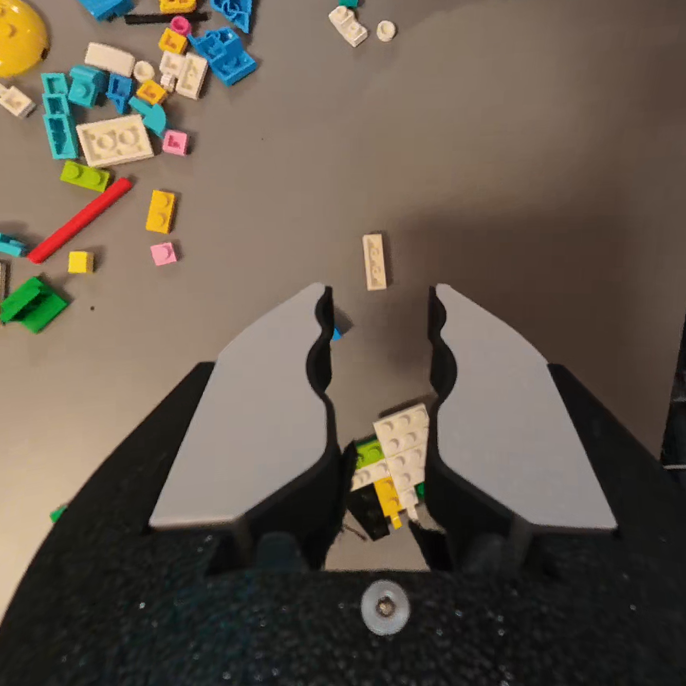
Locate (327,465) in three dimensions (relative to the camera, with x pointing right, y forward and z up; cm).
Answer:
(-0.2, 7.3, -2.1)

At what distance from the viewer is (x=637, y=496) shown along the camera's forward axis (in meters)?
0.064

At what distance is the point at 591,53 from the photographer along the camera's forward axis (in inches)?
7.47

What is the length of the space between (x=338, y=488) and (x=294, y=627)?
0.447 ft

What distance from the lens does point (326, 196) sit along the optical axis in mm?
182

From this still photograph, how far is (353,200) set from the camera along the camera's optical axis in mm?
183

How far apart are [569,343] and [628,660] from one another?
174 millimetres

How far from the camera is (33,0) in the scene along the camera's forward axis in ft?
0.553

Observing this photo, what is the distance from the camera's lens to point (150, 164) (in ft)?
0.575

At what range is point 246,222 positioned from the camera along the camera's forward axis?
18.0cm

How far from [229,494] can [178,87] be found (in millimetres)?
170

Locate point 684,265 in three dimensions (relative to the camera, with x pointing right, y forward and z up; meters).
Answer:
(0.179, 0.199, 0.041)

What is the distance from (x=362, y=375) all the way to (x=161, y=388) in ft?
0.273

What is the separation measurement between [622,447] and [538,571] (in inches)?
1.08

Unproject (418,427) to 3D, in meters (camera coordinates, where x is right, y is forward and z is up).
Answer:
(0.034, 0.183, -0.037)

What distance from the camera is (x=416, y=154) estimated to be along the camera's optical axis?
185mm

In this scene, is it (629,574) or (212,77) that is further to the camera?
(212,77)

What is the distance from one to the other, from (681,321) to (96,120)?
0.288 meters

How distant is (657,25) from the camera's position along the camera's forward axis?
0.192 metres
